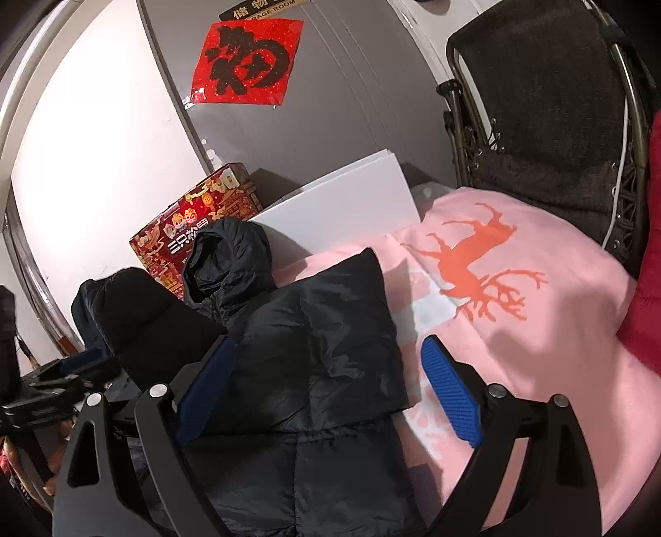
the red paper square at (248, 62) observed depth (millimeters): 556
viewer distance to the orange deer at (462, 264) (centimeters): 27
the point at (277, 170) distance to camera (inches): 28
